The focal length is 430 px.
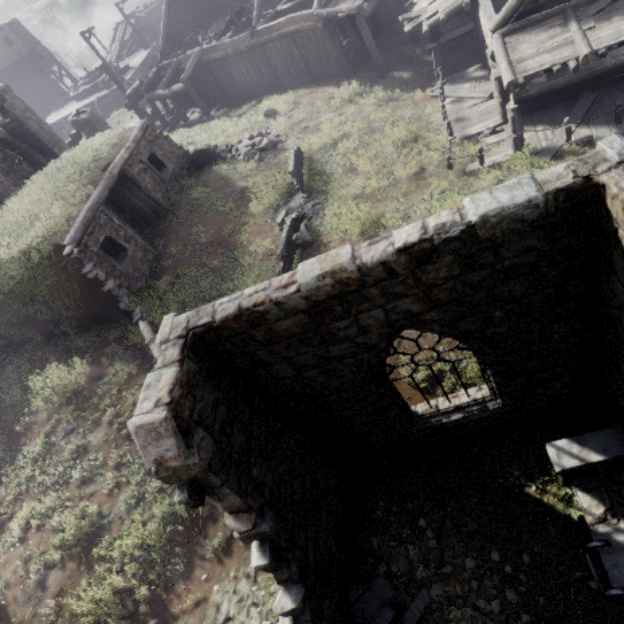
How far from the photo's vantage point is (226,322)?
569cm

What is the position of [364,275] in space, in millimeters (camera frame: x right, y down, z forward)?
(648, -454, 5110)

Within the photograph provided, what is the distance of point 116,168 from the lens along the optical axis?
16.6m

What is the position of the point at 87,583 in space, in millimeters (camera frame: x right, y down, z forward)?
(-4578, 5577, 9808)

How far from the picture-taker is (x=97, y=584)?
9.75m

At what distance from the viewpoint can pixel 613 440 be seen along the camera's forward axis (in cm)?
654

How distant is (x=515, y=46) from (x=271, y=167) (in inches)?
416

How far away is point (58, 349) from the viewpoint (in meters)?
14.9

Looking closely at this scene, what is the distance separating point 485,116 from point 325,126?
287 inches

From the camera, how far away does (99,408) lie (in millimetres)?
13002

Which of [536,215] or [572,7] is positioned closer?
[536,215]

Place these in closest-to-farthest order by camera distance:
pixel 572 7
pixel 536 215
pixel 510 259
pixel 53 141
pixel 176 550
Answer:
pixel 536 215 → pixel 510 259 → pixel 176 550 → pixel 572 7 → pixel 53 141

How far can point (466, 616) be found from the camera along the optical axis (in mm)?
6886

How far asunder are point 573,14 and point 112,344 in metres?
18.0

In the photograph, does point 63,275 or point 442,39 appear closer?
point 63,275

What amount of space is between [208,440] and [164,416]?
2.41ft

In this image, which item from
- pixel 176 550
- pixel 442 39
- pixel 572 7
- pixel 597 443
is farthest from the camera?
pixel 442 39

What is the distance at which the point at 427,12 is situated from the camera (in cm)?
1788

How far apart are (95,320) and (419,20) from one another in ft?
59.0

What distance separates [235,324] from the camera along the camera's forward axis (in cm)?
572

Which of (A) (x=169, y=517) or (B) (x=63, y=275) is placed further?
(B) (x=63, y=275)

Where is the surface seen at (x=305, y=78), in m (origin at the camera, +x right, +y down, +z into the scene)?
(-0.32, -13.69, 24.44)

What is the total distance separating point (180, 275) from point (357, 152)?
899 cm
